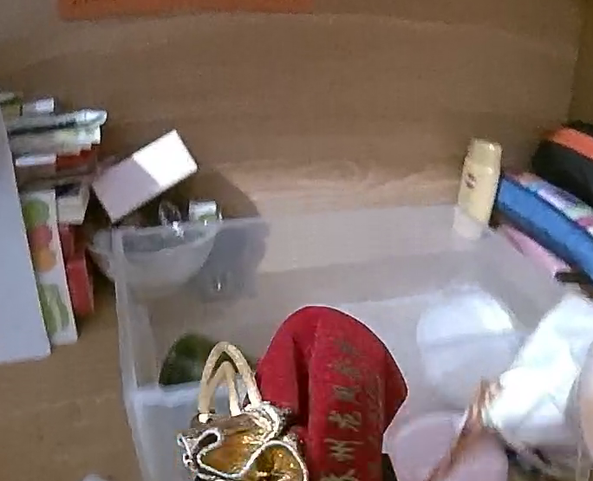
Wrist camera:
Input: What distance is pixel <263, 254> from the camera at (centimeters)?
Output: It's 36.8 centimeters away.
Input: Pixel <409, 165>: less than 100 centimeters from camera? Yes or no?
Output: Yes
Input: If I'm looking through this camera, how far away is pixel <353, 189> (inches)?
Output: Estimated at 20.3 inches.
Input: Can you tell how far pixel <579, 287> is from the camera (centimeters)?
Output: 45.4 centimeters from the camera.
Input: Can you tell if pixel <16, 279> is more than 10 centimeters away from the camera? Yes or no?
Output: Yes
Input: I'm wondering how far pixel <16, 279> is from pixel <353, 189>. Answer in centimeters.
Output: It comes to 32.0 centimeters.
